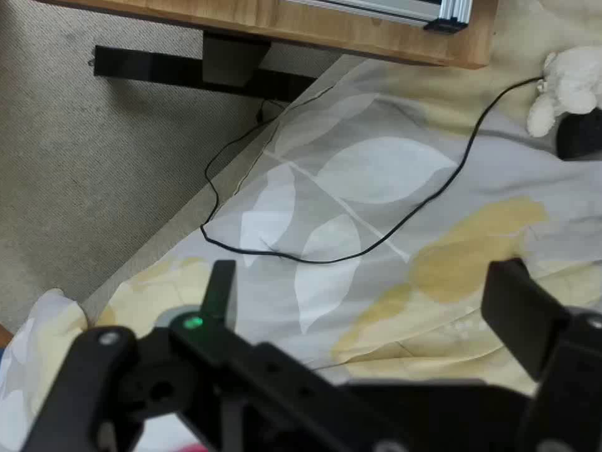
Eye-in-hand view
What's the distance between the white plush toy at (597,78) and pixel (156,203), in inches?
Approximately 40.4 inches.
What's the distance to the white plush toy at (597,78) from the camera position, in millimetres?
The camera is 655 millimetres from the white plush toy at (597,78).
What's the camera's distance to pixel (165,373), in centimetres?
I'd estimate 11.0 centimetres.
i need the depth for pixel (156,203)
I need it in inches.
That's 50.0 inches.
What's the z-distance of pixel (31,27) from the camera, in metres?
Around 1.145 metres.
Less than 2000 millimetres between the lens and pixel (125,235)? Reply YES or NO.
YES
